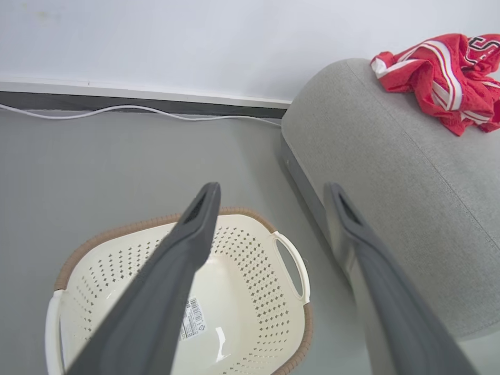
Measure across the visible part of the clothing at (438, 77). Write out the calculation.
Actual size ~ 12.1 cm
Edge pixels: (438, 118), (439, 35)
Size in the image = sqrt((439 - 438)**2 + (118 - 35)**2) = 83 px
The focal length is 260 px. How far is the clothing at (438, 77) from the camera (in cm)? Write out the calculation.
Depth = focal length * actual size / size in the image = 260 * 12.1 / 83 = 37.9 cm
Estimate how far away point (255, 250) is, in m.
0.401
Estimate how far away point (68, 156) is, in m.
0.427
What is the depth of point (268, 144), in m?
0.674
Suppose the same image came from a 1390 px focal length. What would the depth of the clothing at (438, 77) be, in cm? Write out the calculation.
Depth = focal length * actual size / size in the image = 1390 * 12.1 / 83 = 202.6 cm
